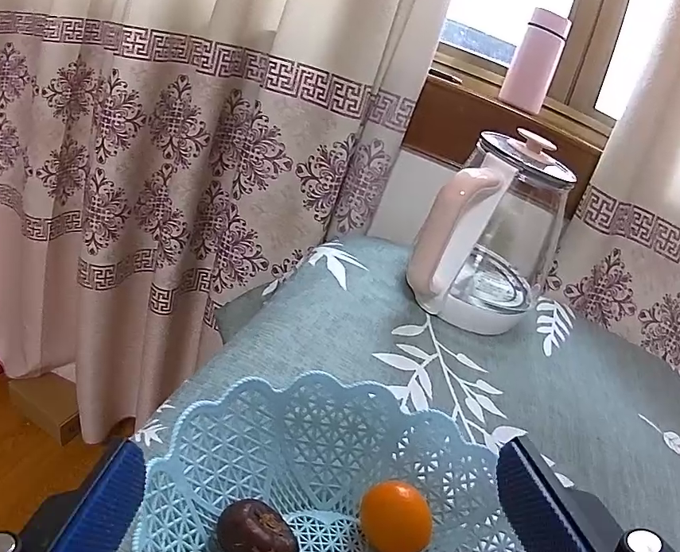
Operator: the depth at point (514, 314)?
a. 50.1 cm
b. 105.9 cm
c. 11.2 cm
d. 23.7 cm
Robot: a. 50.1 cm
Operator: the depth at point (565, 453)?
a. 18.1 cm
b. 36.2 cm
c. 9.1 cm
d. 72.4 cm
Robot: b. 36.2 cm
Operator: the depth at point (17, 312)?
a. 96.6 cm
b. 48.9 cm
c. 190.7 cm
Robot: a. 96.6 cm
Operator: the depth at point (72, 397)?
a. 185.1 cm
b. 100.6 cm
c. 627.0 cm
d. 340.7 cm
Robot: b. 100.6 cm
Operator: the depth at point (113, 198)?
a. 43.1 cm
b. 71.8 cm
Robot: b. 71.8 cm
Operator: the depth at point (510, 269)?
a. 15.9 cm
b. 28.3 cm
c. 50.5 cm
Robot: c. 50.5 cm
